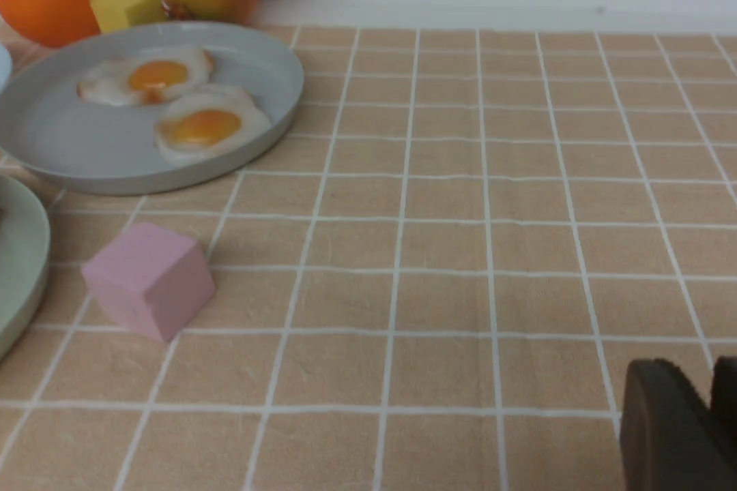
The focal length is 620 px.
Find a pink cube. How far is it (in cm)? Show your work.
Position in the image: (147, 277)
Opposite edges: (111, 319), (191, 239)
Size in pixels = √((191 - 111)² + (319 - 239)²) = 113 px
Real size ≈ 5.2 cm
Distance = focal length · real size / size in pixels = 620 · 5.2 / 113 = 28.5 cm
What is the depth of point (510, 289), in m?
0.304
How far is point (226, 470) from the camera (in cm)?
23.7
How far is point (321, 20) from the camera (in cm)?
50.9
